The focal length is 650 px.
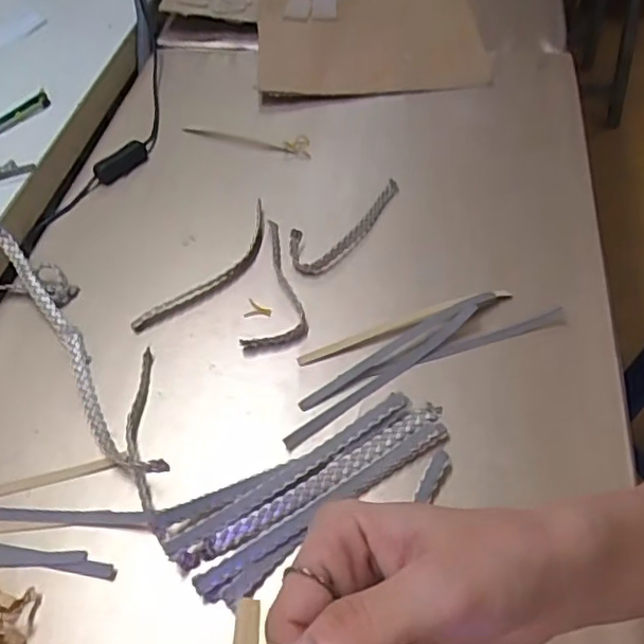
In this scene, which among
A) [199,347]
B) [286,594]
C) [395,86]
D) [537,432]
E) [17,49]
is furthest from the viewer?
[17,49]

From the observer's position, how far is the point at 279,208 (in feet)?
2.081

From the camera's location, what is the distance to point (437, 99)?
720mm

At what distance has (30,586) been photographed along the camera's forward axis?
1.394 ft

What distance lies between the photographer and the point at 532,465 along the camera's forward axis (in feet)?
1.507

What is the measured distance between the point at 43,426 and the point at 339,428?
0.228 meters

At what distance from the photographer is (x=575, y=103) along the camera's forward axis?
2.464ft

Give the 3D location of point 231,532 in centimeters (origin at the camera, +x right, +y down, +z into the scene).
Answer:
(-6.0, 14.0, 43.1)

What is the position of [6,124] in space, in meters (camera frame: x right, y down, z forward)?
(-0.340, -0.213, 0.700)

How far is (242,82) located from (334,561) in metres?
0.681

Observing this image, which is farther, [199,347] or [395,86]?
[395,86]

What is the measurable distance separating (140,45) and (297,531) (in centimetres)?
66.2

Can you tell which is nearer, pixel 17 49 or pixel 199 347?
pixel 199 347

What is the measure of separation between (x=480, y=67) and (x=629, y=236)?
0.944 metres

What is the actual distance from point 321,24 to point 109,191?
1.215 ft

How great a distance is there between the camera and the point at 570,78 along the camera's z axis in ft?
2.483

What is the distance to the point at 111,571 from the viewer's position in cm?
42.8

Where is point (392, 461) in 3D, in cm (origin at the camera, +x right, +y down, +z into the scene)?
(4.9, 9.8, 45.5)

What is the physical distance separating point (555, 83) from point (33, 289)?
60.4 cm

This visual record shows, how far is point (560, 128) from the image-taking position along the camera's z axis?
0.732m

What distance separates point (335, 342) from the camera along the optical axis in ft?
1.739

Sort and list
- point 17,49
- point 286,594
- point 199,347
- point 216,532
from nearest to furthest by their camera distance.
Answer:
point 286,594 → point 216,532 → point 199,347 → point 17,49
